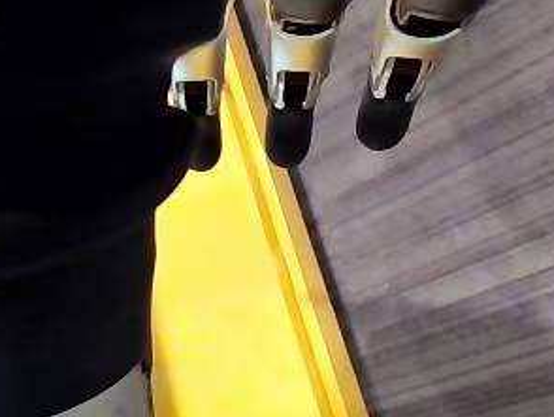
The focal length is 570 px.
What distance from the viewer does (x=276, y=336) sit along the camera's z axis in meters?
0.444

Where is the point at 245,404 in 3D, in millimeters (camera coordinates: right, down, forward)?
(-24, 155, 439)

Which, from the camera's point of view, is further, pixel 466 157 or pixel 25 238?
pixel 466 157

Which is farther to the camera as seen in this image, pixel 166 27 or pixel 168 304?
pixel 168 304

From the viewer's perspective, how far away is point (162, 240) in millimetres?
506

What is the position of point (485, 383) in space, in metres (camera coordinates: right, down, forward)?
(0.200, 0.171, 0.568)

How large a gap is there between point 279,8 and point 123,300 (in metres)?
0.106

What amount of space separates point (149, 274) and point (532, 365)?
1.875 feet

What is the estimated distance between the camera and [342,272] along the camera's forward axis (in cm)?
65.8

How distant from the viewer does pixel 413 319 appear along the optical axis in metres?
0.613

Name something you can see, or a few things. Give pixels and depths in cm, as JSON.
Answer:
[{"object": "floor", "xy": [521, 191], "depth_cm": 60.5}]

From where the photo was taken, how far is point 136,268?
5.9 centimetres

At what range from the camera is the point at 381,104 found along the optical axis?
6.67 inches

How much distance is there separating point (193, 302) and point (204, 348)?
4.0 centimetres

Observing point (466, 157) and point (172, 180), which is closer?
point (172, 180)

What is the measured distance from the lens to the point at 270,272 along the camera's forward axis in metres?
0.462

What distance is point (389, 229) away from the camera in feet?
2.130

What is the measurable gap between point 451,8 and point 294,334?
1.127 ft
